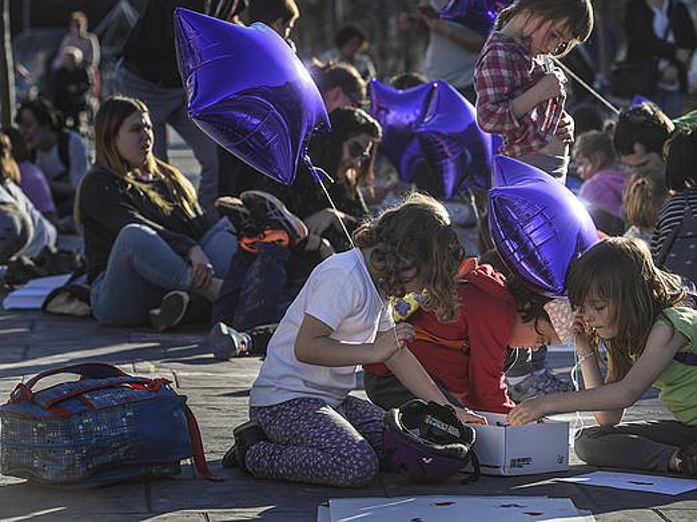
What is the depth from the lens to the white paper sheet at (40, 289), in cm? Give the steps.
Edge pixels: (5, 310), (70, 274)
Actual size across the line of sight ≈ 41.9 cm
Apparent size = √((70 - 5)² + (310 - 274)²) = 74 px
Focal length ≈ 1420 px
Depth = focal length · actual size / apparent size = 1420 · 41.9 / 74 = 804.0 cm
